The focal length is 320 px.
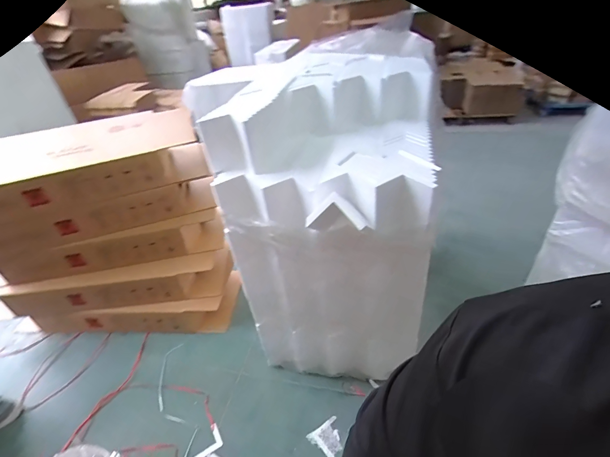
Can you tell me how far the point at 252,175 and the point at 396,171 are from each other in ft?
1.55

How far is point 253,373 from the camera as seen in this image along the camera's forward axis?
62.29 inches

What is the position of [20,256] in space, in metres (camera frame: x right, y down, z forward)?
(-1.384, 0.139, 1.580)

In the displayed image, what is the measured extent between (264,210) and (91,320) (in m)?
1.49

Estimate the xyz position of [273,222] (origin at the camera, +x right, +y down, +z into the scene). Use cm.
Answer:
(-9.7, -1.7, 99.5)

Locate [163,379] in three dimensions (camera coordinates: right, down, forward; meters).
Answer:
(-0.701, 0.747, 1.604)

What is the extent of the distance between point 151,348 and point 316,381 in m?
0.96

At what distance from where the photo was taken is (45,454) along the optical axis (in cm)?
150.6

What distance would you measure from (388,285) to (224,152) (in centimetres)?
70.7

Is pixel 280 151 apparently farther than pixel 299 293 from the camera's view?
Yes

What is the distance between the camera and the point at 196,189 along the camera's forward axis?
1803 millimetres

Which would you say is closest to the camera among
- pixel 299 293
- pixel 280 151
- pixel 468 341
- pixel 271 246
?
pixel 468 341

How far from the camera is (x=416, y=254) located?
1.03 meters

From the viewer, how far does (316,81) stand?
3.677ft

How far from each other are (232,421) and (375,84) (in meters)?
1.52

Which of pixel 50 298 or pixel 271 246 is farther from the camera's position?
pixel 50 298

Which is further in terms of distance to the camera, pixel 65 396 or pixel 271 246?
pixel 65 396

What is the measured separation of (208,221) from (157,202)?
0.30 m

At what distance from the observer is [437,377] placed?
229 mm

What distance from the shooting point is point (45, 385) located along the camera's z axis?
5.427 feet

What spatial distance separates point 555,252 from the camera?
0.91 meters

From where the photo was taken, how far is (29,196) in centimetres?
137.8

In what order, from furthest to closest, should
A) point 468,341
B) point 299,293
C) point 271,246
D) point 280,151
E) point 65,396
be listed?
point 65,396
point 280,151
point 299,293
point 271,246
point 468,341
